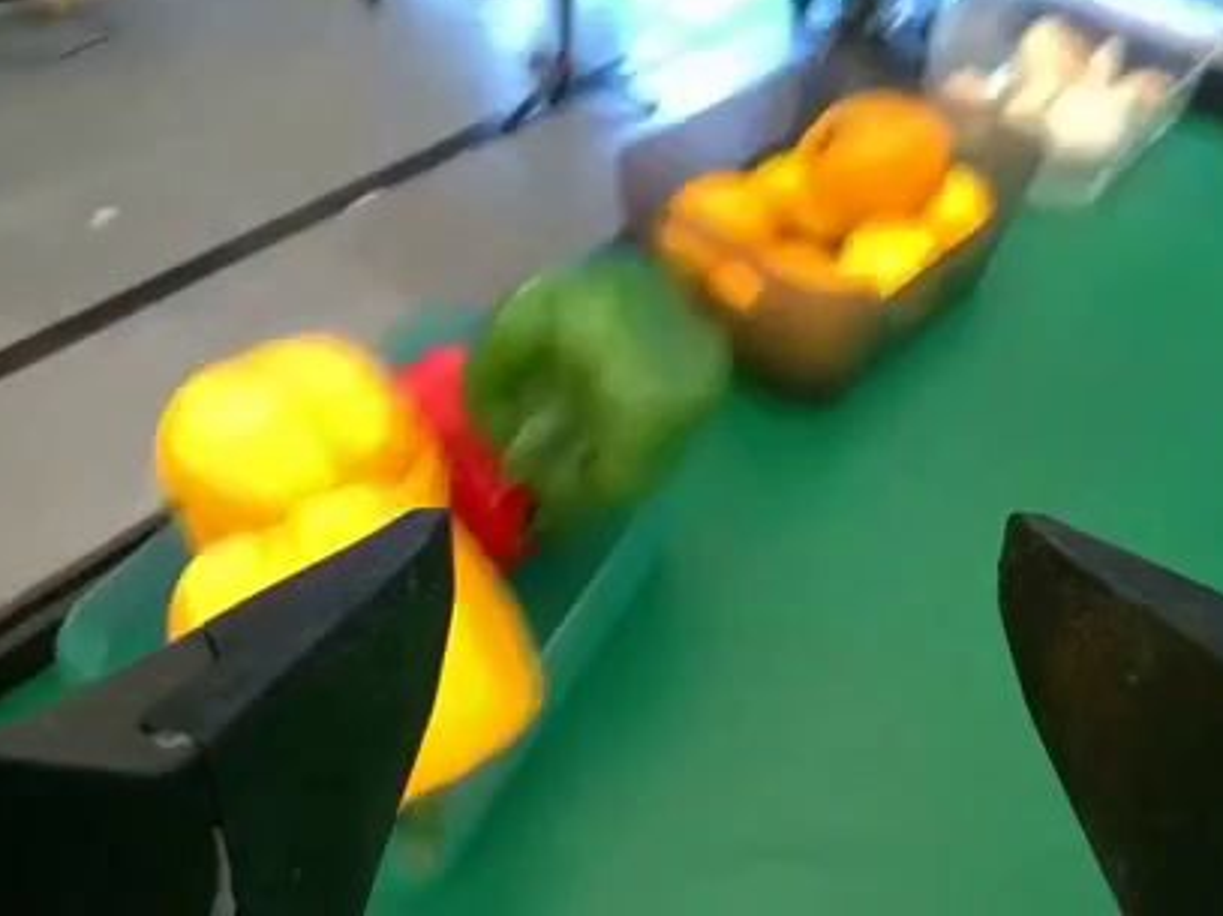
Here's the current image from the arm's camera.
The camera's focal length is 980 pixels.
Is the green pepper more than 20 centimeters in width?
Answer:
Nope.
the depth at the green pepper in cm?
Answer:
27.9
